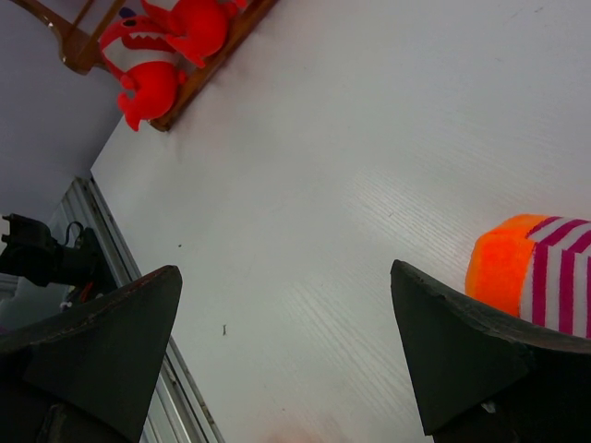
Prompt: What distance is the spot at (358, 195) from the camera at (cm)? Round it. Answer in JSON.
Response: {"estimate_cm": 37}

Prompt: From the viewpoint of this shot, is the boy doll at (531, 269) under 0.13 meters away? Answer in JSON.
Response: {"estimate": false}

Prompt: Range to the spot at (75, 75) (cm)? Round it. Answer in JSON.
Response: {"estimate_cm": 70}

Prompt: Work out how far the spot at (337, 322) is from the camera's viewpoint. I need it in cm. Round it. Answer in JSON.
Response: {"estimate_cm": 34}

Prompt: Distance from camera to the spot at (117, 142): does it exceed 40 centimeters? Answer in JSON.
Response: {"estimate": true}

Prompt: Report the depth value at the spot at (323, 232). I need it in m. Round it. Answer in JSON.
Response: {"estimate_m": 0.38}

